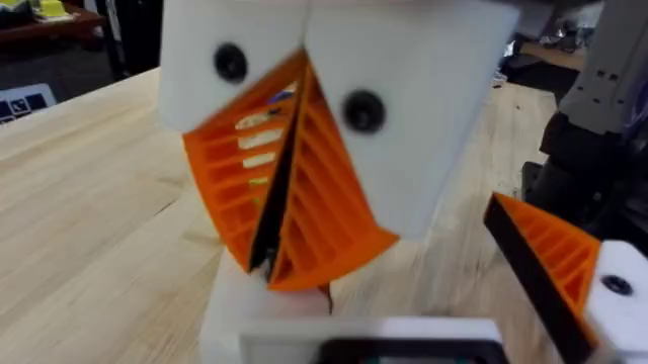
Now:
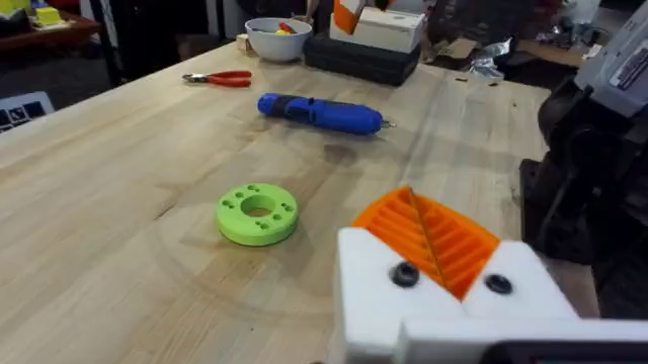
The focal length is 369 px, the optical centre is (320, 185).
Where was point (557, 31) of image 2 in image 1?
[561, 35]
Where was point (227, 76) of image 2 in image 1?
hidden
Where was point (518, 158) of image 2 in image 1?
[521, 160]
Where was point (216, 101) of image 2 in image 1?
hidden
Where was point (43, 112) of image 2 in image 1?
[44, 105]
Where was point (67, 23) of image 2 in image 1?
[71, 16]
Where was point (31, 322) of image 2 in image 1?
[32, 313]
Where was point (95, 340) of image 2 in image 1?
[95, 333]
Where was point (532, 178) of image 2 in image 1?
[534, 181]
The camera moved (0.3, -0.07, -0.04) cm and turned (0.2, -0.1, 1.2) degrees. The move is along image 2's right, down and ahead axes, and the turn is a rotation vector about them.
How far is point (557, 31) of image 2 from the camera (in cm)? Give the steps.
Same point in image 1: (561, 35)
Lens distortion: small
Without the rotation = (561, 35) rotated by (-0.2, 0.1, -1.2) degrees = (558, 31)
Disparity in x = 558 - 557 = 1 px, too small to triangulate
Depth by eye ≈ 140.8 cm
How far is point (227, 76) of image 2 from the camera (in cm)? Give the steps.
Same point in image 1: hidden, so can't triangulate
Depth by eye ≈ 72.9 cm
